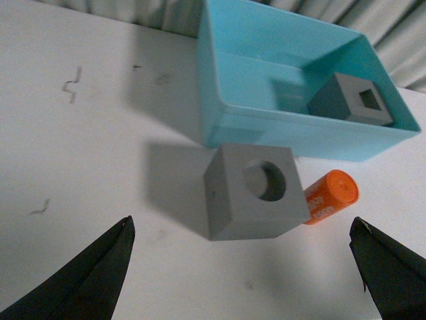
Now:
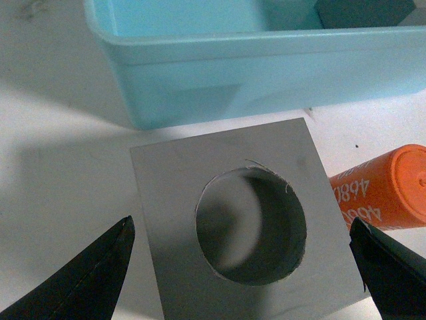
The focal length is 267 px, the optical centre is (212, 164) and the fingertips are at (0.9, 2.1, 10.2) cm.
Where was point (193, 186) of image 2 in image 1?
[243, 160]
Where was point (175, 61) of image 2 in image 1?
[241, 115]
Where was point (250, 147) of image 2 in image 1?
[267, 153]
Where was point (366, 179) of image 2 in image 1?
[317, 184]
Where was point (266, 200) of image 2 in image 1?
[269, 178]
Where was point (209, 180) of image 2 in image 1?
[250, 160]
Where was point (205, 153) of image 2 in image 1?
[249, 151]
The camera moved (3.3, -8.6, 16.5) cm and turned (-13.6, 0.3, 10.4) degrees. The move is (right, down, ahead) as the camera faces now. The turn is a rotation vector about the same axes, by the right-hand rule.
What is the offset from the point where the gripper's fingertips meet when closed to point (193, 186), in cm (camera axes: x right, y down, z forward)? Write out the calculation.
Same point in image 1: (243, 160)
Lens distortion: small
Without the rotation = (243, 160) rotated by (13.6, -0.3, -10.4) degrees = (235, 90)
Parallax in y = 90 − 186 = -96 px
Pixels from centre = 90 − 164 = -74 px
Depth = (focal length × move down − pixels from centre × move ahead) ÷ parallax = (267 × (-8.6) − (-74) × 16.5) ÷ (-96) = (-2296.2 − (-1221)) ÷ (-96) = -1075.2 ÷ (-96) = 11.2 cm
Right of the camera = (x − centre x) × depth ÷ focal length = (193 − 212) × 11.2 ÷ 267 = -0.8 cm
Down from the camera = (y − centre y) × depth ÷ focal length = (186 − 164) × 11.2 ÷ 267 = 0.9 cm
Offset = (right, down, depth) − fingertips = (-0.8, 0.9, 11.2) − (0.9, 2.1, 10.2) = (-1.7, -1.2, 1.0) cm
If I closed now, would that point be between the fingertips? maybe
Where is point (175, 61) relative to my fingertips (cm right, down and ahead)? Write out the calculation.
Same point in image 1: (241, 115)
Lens distortion: small
Without the rotation = (241, 115) rotated by (13.6, -0.3, -10.4) degrees = (226, 41)
Parallax in x = 226 − 175 = 51 px
Pixels from centre = 226 − 212 = 14 px
Depth = (focal length × move right − pixels from centre × move ahead) ÷ parallax = (267 × 3.3 − 14 × 16.5) ÷ 51 = (881.1 − 231) ÷ 51 = 650.1 ÷ 51 = 12.7 cm
Right of the camera = (x − centre x) × depth ÷ focal length = (175 − 212) × 12.7 ÷ 267 = -1.8 cm
Down from the camera = (y − centre y) × depth ÷ focal length = (61 − 164) × 12.7 ÷ 267 = -4.9 cm
Offset = (right, down, depth) − fingertips = (-1.8, -4.9, 12.7) − (0.9, 2.1, 10.2) = (-2.7, -7.0, 2.5) cm
If I closed now, would that point be between the fingertips? no
